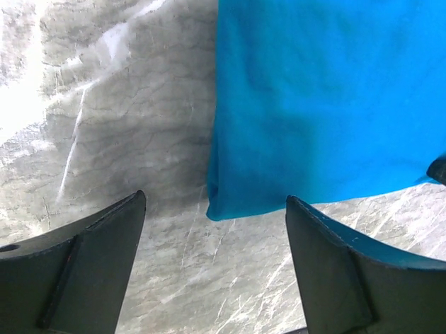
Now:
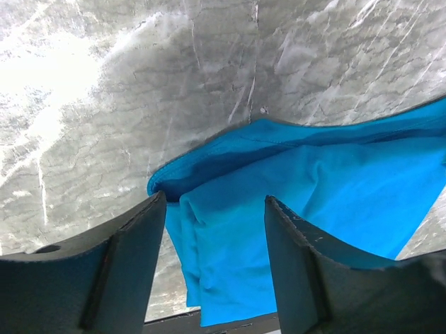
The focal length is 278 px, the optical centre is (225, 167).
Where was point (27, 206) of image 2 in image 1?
[42, 167]
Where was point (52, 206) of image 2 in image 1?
[75, 173]
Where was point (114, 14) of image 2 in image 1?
out of view
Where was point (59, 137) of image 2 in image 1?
[121, 68]
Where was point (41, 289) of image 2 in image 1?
on the gripper
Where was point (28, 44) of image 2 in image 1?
out of view
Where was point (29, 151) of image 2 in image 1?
[77, 81]
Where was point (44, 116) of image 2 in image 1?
[113, 34]
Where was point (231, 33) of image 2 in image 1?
out of view
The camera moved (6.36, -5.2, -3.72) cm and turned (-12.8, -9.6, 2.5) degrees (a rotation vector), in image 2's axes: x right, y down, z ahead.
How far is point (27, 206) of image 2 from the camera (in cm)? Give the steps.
In image 1: (42, 167)
Lens distortion: small
With the camera's turn undone = (42, 167) rotated by (12.8, 9.6, -2.5) degrees = (99, 113)
Disparity in y = 113 - 206 = -93 px
Pixels from centre = 113 - 167 = -54 px
Depth = (focal length · move down - pixels from centre · move ahead) / disparity = (278 · (-5.2) - (-54) · (-3.72)) / (-93) = (-1445.6 - 200.88) / (-93) = -1646.48 / (-93) = 17.7 cm
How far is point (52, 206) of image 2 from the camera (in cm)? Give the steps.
In image 1: (75, 173)
Lens distortion: small
With the camera's turn undone = (75, 173) rotated by (12.8, 9.6, -2.5) degrees = (128, 117)
Disparity in y = 117 - 206 = -89 px
Pixels from centre = 117 - 167 = -50 px
Depth = (focal length · move down - pixels from centre · move ahead) / disparity = (278 · (-5.2) - (-50) · (-3.72)) / (-89) = (-1445.6 - 186) / (-89) = -1631.6 / (-89) = 18.3 cm
